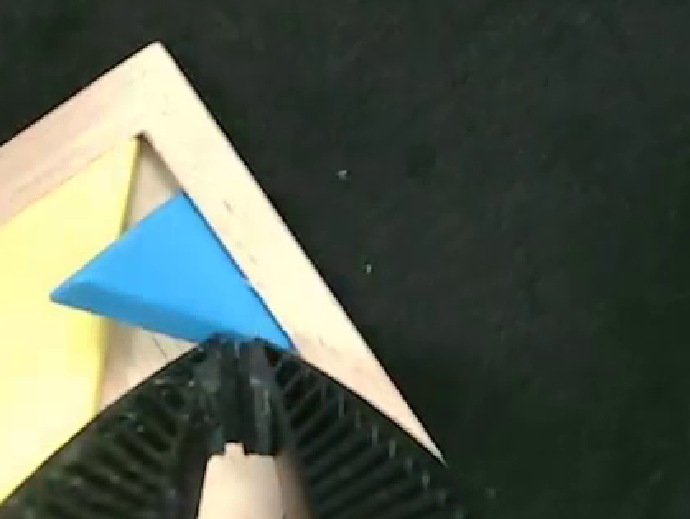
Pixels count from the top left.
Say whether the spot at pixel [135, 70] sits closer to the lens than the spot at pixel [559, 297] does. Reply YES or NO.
YES

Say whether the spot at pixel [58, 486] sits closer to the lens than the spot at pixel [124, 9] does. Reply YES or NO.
YES

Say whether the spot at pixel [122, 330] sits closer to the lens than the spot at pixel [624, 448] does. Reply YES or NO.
YES

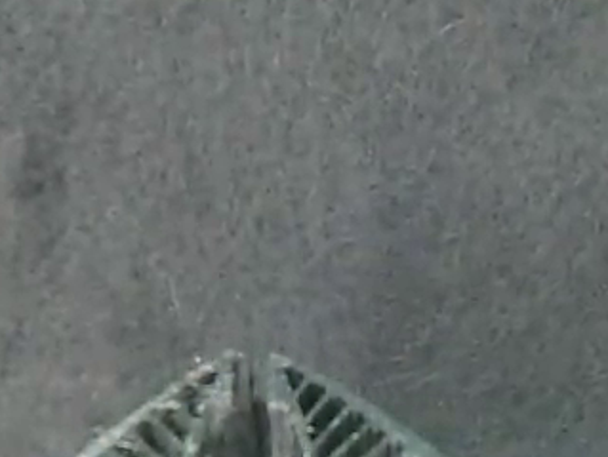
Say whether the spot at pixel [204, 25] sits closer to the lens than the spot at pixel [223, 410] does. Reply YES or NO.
NO

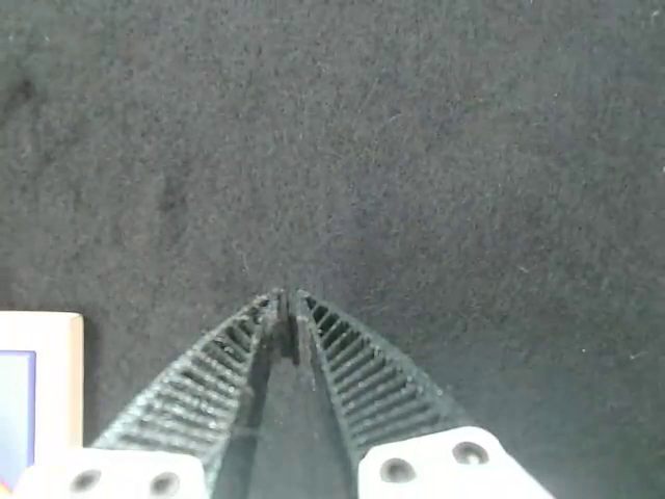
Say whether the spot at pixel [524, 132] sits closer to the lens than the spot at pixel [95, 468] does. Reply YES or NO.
NO

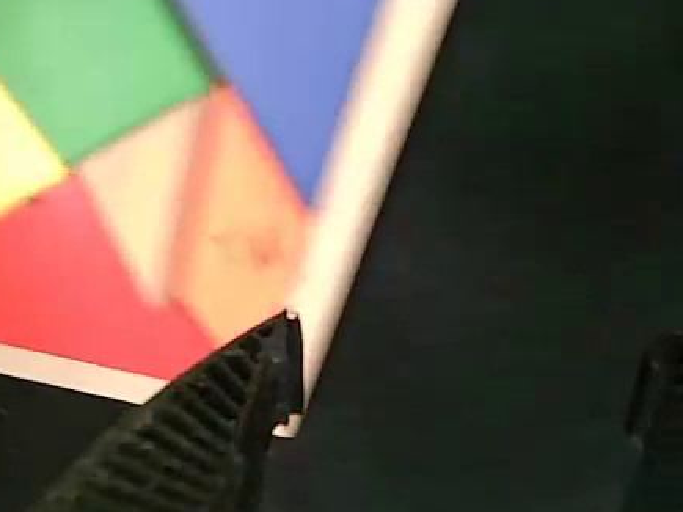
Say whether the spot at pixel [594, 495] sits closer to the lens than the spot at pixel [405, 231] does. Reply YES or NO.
NO

